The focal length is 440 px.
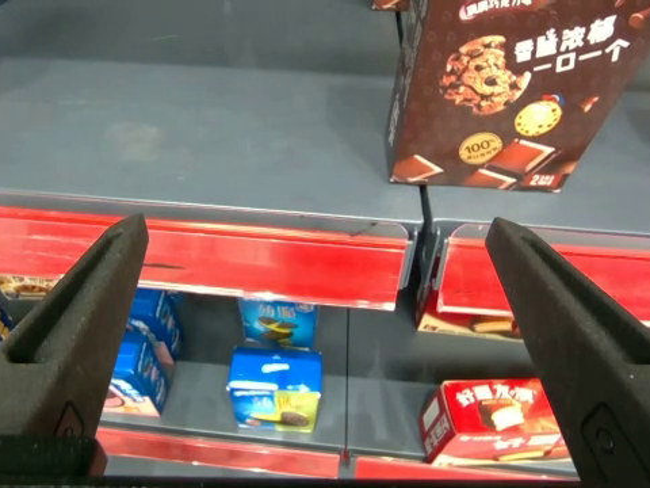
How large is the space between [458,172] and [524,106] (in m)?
0.044

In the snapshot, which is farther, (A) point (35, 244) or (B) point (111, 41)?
(B) point (111, 41)

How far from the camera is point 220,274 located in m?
0.235

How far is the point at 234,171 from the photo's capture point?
0.809 ft

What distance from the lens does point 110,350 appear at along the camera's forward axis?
0.093 metres

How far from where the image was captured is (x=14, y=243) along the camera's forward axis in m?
0.230

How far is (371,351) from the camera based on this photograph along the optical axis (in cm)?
62.4

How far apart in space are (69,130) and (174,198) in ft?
0.320

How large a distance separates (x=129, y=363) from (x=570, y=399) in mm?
445

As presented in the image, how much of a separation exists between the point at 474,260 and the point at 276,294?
104 mm

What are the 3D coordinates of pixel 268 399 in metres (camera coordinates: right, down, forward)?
(-0.061, 0.168, 0.475)

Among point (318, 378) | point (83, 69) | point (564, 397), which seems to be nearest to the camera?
point (564, 397)

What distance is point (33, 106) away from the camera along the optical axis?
0.914ft

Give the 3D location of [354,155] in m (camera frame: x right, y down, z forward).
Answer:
(0.016, -0.052, 0.261)

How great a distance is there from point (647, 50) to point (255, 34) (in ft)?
0.860

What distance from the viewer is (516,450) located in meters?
0.501

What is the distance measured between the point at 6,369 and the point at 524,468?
1.966 feet

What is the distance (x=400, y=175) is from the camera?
24.0 centimetres

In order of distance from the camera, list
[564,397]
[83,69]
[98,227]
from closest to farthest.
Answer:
[564,397]
[98,227]
[83,69]

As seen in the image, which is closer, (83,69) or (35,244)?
(35,244)

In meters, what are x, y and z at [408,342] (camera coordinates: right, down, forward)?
(0.116, 0.138, 0.636)

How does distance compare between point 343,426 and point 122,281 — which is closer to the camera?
point 122,281

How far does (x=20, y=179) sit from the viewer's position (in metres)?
0.233
